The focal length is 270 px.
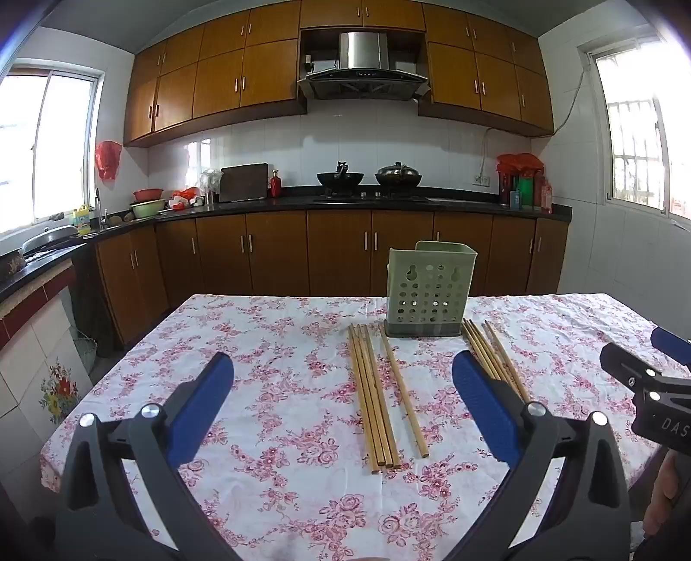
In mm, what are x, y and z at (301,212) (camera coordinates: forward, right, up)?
(1469, -241, 393)

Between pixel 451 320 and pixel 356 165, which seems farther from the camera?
pixel 356 165

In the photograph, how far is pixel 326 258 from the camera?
1556 mm

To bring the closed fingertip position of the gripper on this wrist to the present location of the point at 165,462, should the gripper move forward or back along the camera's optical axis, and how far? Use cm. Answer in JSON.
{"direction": "back", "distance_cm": 8.7}

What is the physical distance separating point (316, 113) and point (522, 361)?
2.06 meters

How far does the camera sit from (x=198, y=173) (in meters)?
1.90

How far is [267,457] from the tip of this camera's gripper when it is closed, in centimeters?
16.1

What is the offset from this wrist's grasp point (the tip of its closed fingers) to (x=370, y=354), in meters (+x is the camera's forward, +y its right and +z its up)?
(0.228, 0.037, -0.066)

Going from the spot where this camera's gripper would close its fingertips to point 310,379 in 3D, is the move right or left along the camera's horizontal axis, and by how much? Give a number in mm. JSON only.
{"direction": "left", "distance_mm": 41}

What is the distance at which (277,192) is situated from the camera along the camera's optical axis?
6.176 ft

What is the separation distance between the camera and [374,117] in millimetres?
1743

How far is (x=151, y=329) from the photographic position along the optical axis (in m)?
1.48

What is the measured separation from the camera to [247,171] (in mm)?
1851

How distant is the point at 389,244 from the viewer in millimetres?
1521

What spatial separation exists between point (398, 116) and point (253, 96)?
1.09m

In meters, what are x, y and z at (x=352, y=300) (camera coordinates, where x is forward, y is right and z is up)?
(0.536, 0.017, -0.037)

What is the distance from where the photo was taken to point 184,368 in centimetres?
30.8

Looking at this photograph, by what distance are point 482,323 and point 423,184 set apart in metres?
1.73

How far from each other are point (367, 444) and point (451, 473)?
86mm

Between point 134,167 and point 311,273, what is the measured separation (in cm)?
195.5

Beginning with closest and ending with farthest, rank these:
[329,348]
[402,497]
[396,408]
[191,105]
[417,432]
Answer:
[402,497] → [417,432] → [396,408] → [329,348] → [191,105]

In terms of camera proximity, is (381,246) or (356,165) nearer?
(381,246)

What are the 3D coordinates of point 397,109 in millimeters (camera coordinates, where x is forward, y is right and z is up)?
(1711, 417, 1333)

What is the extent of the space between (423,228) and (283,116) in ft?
4.55

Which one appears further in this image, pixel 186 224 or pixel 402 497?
pixel 186 224

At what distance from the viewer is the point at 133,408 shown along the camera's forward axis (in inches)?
8.66

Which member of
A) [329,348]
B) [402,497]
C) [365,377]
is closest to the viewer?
[402,497]
